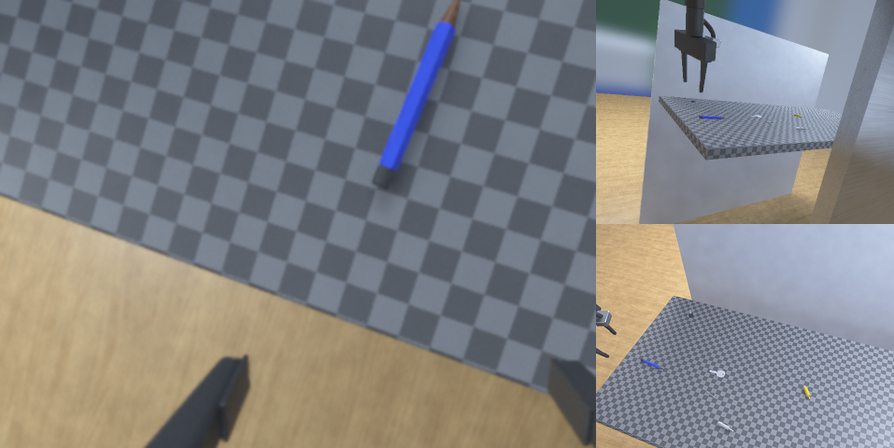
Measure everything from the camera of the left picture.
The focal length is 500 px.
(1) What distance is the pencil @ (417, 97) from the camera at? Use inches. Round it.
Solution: Its depth is about 9 inches.
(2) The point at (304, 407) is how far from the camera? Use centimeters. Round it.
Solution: The camera is 117 centimeters from the point at (304, 407).
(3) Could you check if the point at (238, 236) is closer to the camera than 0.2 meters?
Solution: No.
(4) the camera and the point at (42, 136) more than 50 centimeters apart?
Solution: No.
